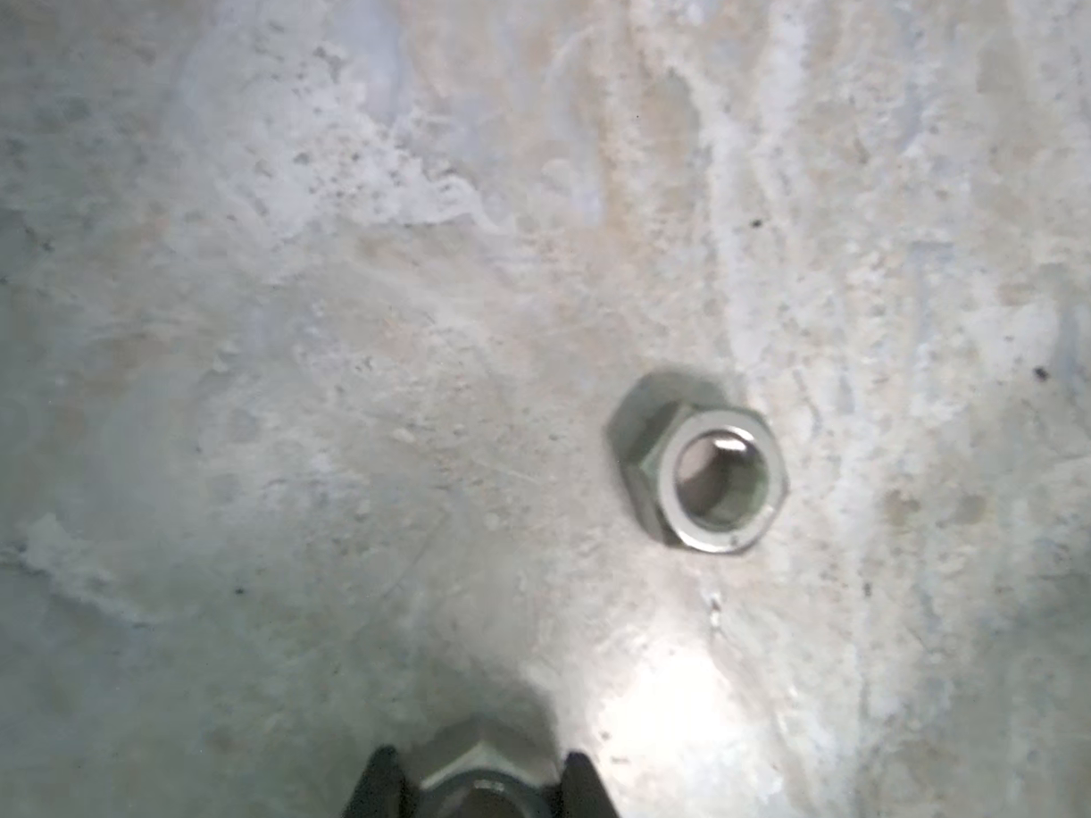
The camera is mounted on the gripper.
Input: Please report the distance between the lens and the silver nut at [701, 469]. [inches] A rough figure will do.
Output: The camera is 4 in from the silver nut at [701, 469].
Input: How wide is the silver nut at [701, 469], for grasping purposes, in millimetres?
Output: Roughly 25 mm.
